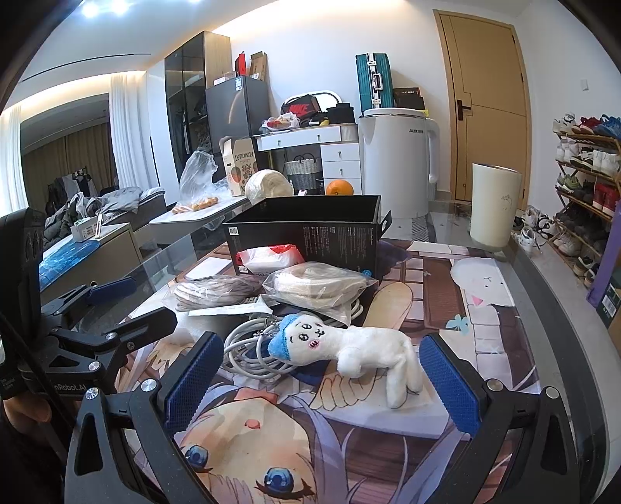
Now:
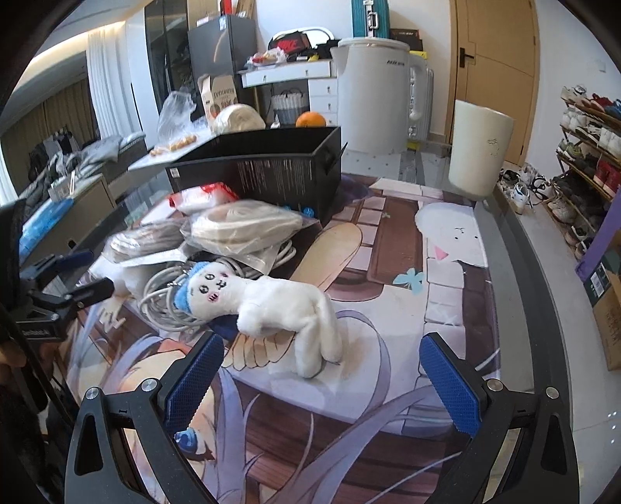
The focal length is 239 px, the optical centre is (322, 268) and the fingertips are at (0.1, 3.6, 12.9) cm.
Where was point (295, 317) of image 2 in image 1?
[391, 355]
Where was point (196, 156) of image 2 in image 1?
[250, 218]
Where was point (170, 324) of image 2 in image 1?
[257, 372]
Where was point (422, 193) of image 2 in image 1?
[451, 251]
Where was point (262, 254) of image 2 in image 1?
[341, 309]
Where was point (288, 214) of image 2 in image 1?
[354, 275]
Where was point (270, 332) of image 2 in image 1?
[364, 372]
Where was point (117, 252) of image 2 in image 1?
[184, 301]
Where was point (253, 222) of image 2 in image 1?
[336, 280]
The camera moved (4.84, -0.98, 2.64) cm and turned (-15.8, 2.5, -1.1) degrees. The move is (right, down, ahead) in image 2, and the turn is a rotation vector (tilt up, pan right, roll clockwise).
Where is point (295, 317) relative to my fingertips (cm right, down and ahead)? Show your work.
In image 1: (391, 355)
Lens distortion: too large to triangulate
Estimated depth ≈ 11.8 cm
Right of the camera = (x - centre x) × depth / focal length = (295 - 322) × 11.8 / 239 = -1.3 cm
Down from the camera = (y - centre y) × depth / focal length = (317 - 268) × 11.8 / 239 = 2.4 cm
Offset = (right, down, depth) - fingertips = (-1.3, 2.4, 11.8) - (0.1, 3.6, 12.9) = (-1.4, -1.2, -1.1) cm
Is that point where the fingertips would close? maybe
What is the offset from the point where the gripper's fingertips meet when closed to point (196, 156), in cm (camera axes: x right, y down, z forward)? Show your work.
In image 1: (250, 218)
Lens distortion: too large to triangulate
Estimated depth ≈ 24.8 cm
Right of the camera ≈ -15.9 cm
Down from the camera ≈ -14.3 cm
Offset = (right, down, depth) - fingertips = (-15.9, -14.3, 24.8) - (0.1, 3.6, 12.9) = (-16.0, -17.9, 11.9) cm
Is that point where the fingertips would close? no
